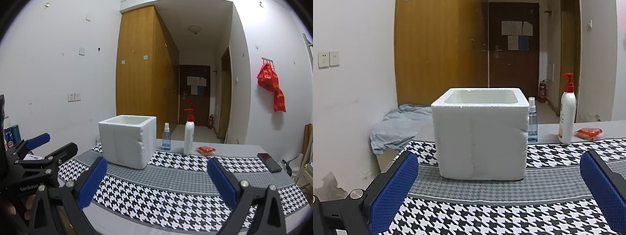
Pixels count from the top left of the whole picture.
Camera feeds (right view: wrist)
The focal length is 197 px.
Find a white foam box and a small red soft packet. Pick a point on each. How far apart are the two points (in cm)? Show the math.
White foam box: at (481, 134), depth ≈ 35.1 cm
Small red soft packet: at (589, 134), depth ≈ 54.4 cm
Difference in the image plane ≈ 30.9 cm
Depth difference = 54.4 - 35.1 = 19.3 cm
Straight-line distance = √(difference in the image plane² + depth difference²) = √(30.9² + 19.3²) = 36.4 cm
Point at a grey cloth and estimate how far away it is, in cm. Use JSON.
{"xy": [395, 127], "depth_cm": 123.0}
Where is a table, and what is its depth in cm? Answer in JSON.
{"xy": [497, 224], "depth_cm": 26.0}
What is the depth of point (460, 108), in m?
0.339
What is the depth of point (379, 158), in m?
1.147
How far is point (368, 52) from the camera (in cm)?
114.7
